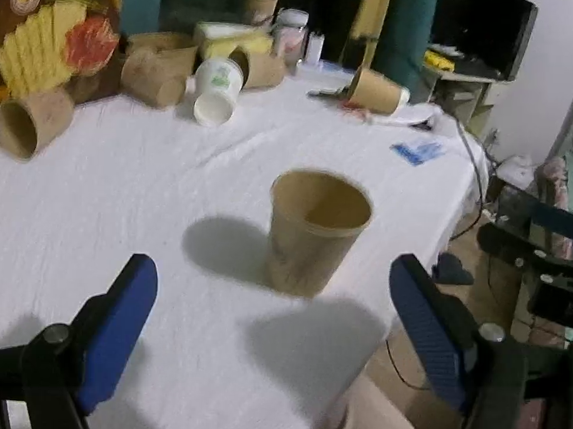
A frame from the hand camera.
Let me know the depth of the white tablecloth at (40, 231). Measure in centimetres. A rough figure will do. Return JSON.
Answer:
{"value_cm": 27}
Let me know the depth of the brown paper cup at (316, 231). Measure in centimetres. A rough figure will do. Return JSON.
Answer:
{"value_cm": 22}
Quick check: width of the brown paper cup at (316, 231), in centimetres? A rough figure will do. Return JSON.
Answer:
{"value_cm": 6}
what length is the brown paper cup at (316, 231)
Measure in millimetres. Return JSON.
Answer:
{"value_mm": 100}
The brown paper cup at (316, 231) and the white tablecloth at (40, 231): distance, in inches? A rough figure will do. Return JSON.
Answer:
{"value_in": 10}
